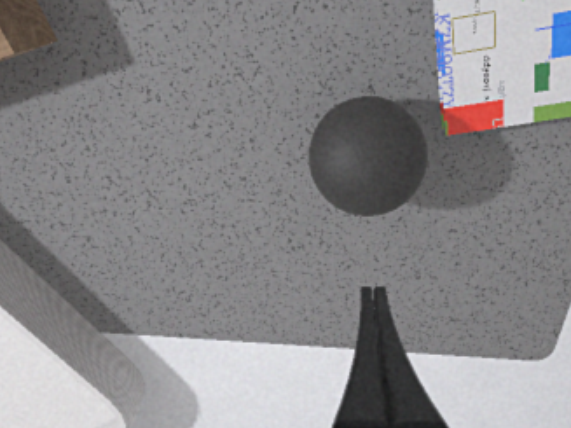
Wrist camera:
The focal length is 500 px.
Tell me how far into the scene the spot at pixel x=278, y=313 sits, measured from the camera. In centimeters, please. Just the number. 37.8
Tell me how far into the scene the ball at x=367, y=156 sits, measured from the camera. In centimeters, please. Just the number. 24.8
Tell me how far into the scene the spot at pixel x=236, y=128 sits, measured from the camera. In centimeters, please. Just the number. 31.8
